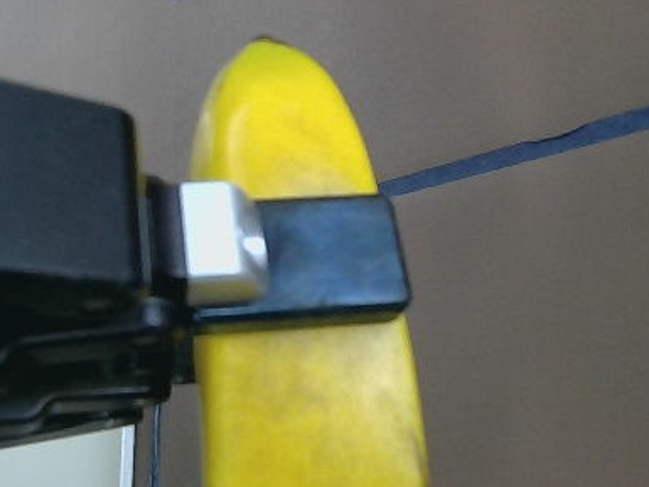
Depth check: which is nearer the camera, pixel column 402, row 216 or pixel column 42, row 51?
Pixel column 402, row 216
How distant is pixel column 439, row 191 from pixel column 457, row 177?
12 mm
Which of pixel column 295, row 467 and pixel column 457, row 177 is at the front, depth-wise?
Pixel column 295, row 467
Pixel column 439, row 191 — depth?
398 mm
